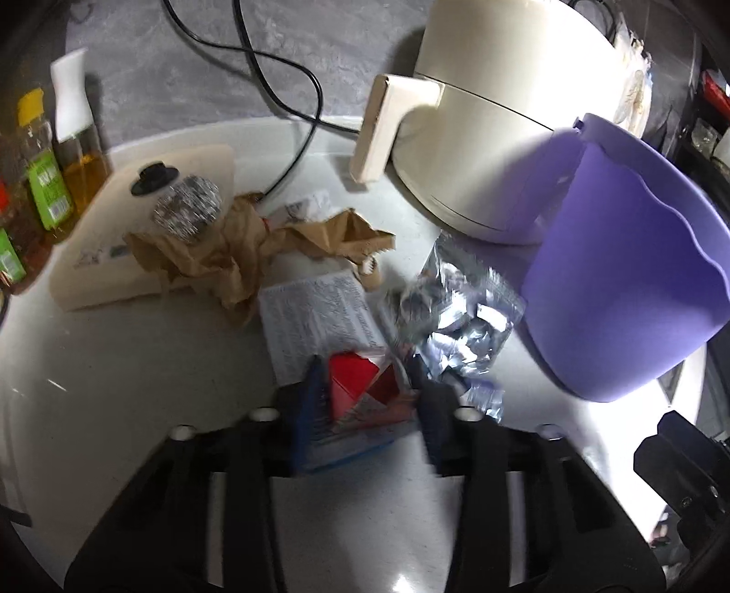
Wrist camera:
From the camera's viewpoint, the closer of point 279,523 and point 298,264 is point 279,523.
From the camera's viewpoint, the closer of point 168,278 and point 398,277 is point 168,278.
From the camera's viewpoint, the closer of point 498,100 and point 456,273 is point 456,273.
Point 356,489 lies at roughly 114 millimeters from the camera.
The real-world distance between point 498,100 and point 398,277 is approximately 165 millimeters.
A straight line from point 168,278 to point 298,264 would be 102 millimeters long.
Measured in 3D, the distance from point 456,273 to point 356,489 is 121 millimeters.
